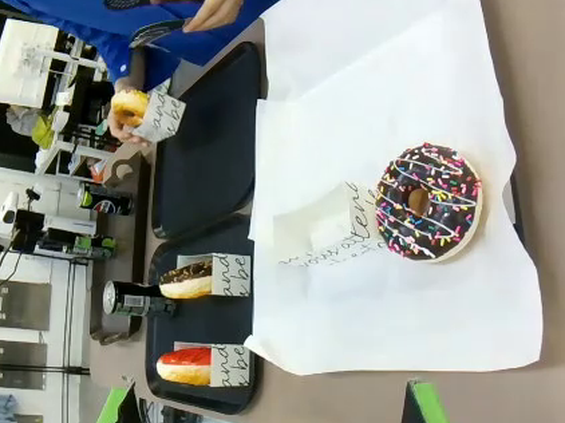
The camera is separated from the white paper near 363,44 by 0.49 meters.
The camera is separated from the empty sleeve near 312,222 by 0.46 meters.
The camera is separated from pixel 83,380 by 2.95 meters.
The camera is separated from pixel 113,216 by 0.98 meters.
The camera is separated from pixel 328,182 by 0.48 meters.
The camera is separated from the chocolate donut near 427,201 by 0.37 meters.
